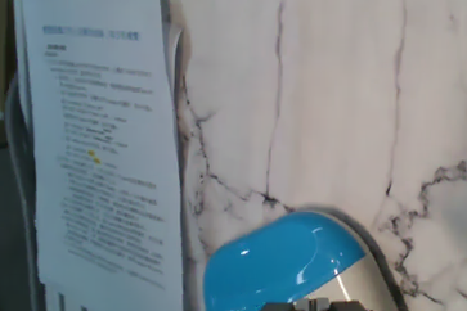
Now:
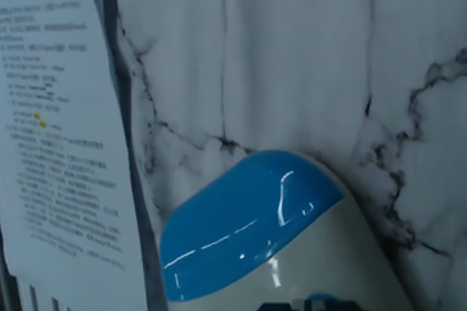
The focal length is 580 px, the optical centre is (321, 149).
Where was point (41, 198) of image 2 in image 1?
[86, 221]
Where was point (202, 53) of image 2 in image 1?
[255, 129]
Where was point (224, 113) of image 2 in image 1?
[269, 176]
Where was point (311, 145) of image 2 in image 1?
[341, 211]
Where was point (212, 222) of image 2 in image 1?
[257, 263]
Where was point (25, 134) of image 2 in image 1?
[76, 166]
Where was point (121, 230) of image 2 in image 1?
[164, 256]
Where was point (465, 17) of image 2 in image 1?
[466, 140]
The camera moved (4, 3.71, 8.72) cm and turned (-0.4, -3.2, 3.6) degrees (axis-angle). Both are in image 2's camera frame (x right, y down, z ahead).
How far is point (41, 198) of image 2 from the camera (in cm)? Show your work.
Same point in image 1: (86, 221)
Lens distortion: small
Corrected for the turn = (86, 221) rotated by (0.4, 3.2, -3.6) degrees = (128, 229)
Disparity in x = 128 - 41 = 87 px
Pixels from centre = 128 - 321 = -193 px
Depth = (focal length * move right - pixels from centre * move ahead) / disparity = (580 * 4 - (-193) * 8.72) / 87 = (2320 - (-1682.96)) / 87 = 4002.96 / 87 = 46.0 cm
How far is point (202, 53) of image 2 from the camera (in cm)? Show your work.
Same point in image 1: (255, 129)
Lens distortion: small
Corrected for the turn = (255, 129) rotated by (0.4, 3.2, -3.6) degrees = (286, 128)
Disparity in x = 286 - 202 = 84 px
Pixels from centre = 286 - 321 = -35 px
Depth = (focal length * move right - pixels from centre * move ahead) / disparity = (580 * 4 - (-35) * 8.72) / 84 = (2320 - (-305.2)) / 84 = 2625.2 / 84 = 31.3 cm
